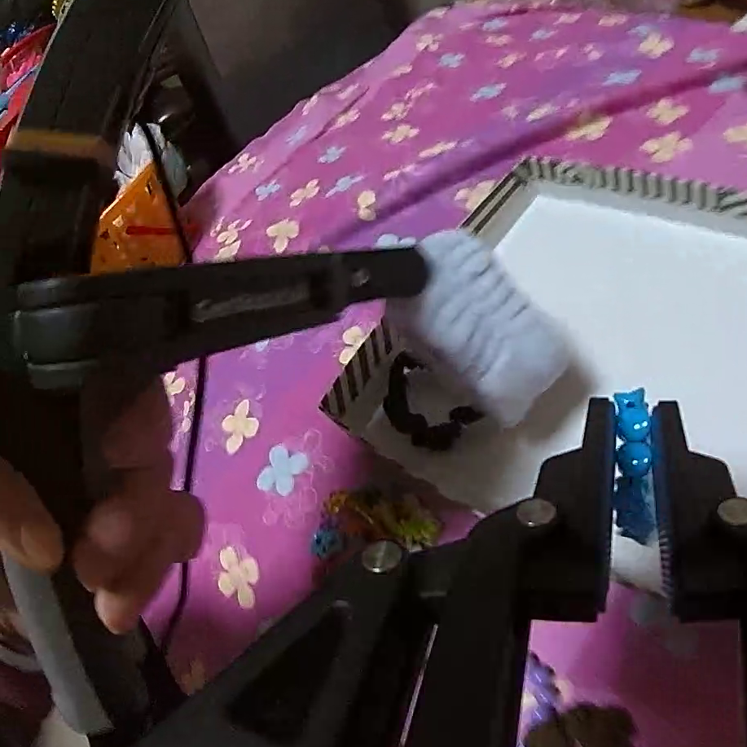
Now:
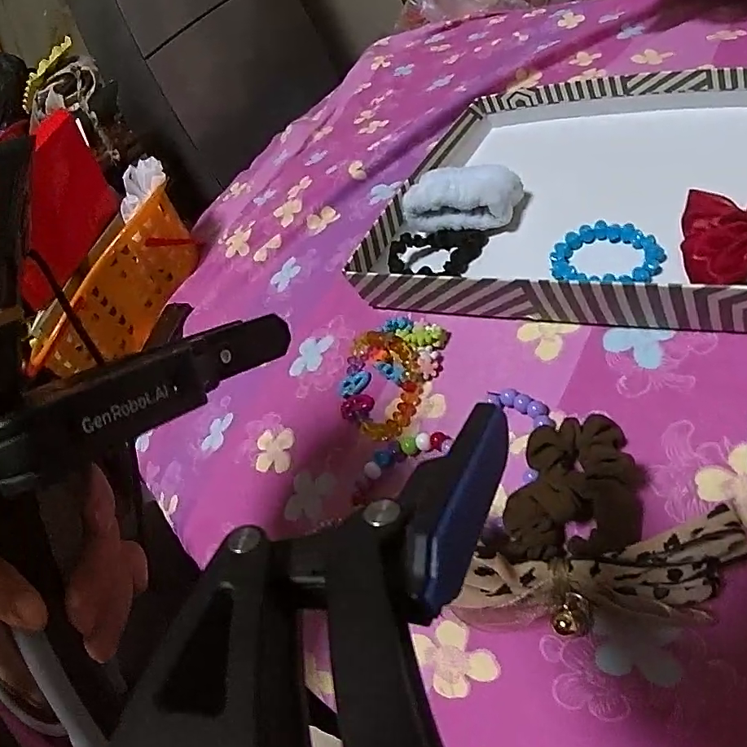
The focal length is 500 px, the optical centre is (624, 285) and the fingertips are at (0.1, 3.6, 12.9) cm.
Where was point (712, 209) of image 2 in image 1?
out of view
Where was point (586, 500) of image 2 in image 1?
out of view
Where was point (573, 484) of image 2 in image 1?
out of view
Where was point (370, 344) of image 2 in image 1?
[347, 508]
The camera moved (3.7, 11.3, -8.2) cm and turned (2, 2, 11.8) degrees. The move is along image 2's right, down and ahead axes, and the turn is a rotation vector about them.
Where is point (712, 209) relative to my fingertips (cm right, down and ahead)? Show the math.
In image 1: out of view, so can't triangulate
Estimated depth ≈ 27.3 cm
Right of the camera = (x − centre x) × depth / focal length = (712 − 624) × 27.3 / 500 = 4.8 cm
Down from the camera = (y − centre y) × depth / focal length = (209 − 285) × 27.3 / 500 = -4.1 cm
From the fingertips = (right, down, depth) − fingertips = (4.8, -4.1, 27.3) − (0.1, 3.6, 12.9) = (4.7, -7.7, 14.4) cm
Is that point where the fingertips would close? no
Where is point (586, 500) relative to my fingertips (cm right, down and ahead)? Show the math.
In image 1: out of view, so can't triangulate
Estimated depth ≈ 19.2 cm
Right of the camera ≈ -1.5 cm
Down from the camera ≈ 8.8 cm
From the fingertips = (right, down, depth) − fingertips = (-1.5, 8.8, 19.2) − (0.1, 3.6, 12.9) = (-1.6, 5.2, 6.3) cm
Is that point where the fingertips would close? no
